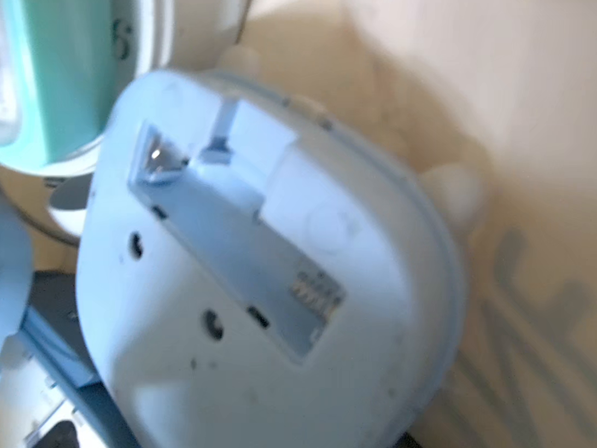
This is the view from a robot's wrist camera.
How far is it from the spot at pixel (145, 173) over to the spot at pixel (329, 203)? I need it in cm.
~4.9cm.
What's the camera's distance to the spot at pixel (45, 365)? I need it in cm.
~12.3cm.
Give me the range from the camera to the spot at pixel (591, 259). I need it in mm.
~88mm.
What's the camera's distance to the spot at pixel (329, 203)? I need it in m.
~0.069m.
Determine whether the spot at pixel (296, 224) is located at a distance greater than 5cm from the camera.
Yes.
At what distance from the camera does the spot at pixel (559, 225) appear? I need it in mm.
~90mm.
